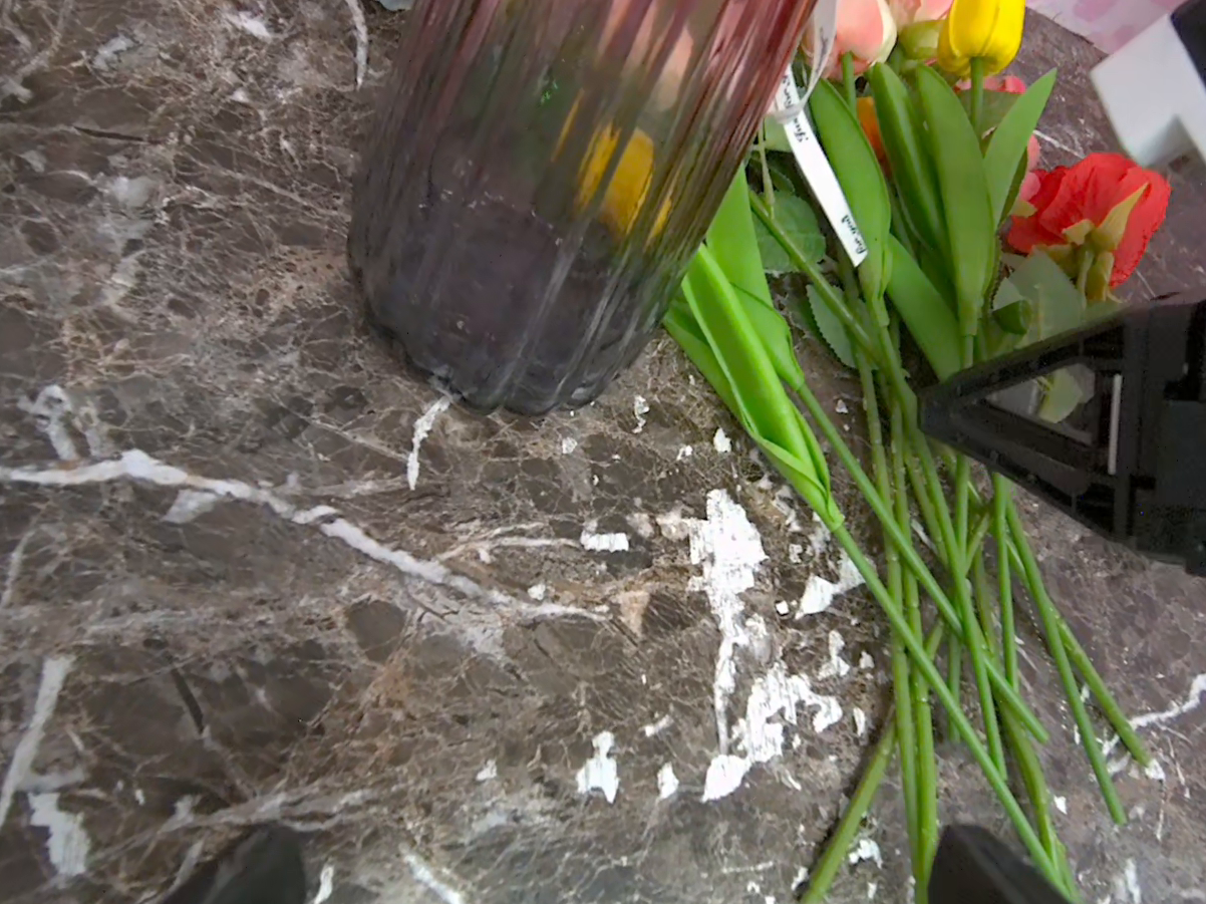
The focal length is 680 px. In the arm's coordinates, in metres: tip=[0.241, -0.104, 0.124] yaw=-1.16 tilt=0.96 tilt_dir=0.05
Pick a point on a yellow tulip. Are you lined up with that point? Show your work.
Yellow tulip: pixel (987, 9)
Spot straight below the gripper: (434, 822)
Error right in the picture ≈ 0.192 m
Error up in the picture ≈ 0.305 m
Picture right, in the arm's axes = (cos(yaw), sin(yaw)) = (cos(-1.16), sin(-1.16)) = (0.399, -0.917)
Picture up, in the arm's axes = (-sin(yaw), cos(yaw)) = (0.917, 0.399)
Move = error right × picture right + error up × picture up = 0.192 × (0.399, -0.917) + 0.305 × (0.917, 0.399) = (0.356, -0.054) m
Target = tip + move = (0.241, -0.104) + (0.356, -0.054) = (0.597, -0.158) m
Distance to move = √(0.356² + (-0.054)²) = 0.360 m
Lined up (within 0.02 m)? 0.360 ≥ 0.02, so no
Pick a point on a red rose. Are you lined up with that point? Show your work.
Red rose: pixel (1088, 189)
Spot straight below the gripper: (434, 822)
Error right in the picture ≈ 0.322 m
Error up in the picture ≈ 0.297 m
Picture right, in the arm's axes = (cos(yaw), sin(yaw)) = (cos(-1.16), sin(-1.16)) = (0.399, -0.917)
Picture up, in the arm's axes = (-sin(yaw), cos(yaw)) = (0.917, 0.399)
Move = error right × picture right + error up × picture up = 0.322 × (0.399, -0.917) + 0.297 × (0.917, 0.399) = (0.401, -0.177) m
Target = tip + move = (0.241, -0.104) + (0.401, -0.177) = (0.642, -0.281) m
Distance to move = √(0.401² + (-0.177)²) = 0.438 m
Lined up (within 0.02 m)? 0.438 ≥ 0.02, so no
